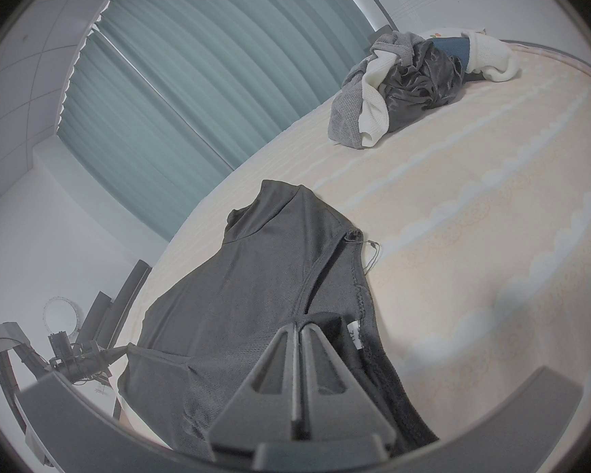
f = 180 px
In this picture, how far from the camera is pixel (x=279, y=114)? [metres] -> about 1.32 meters
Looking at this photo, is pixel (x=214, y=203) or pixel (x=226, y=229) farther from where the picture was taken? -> pixel (x=214, y=203)
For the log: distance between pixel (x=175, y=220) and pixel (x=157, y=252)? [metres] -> about 0.61 meters
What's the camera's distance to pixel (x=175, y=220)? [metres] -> about 2.10 meters
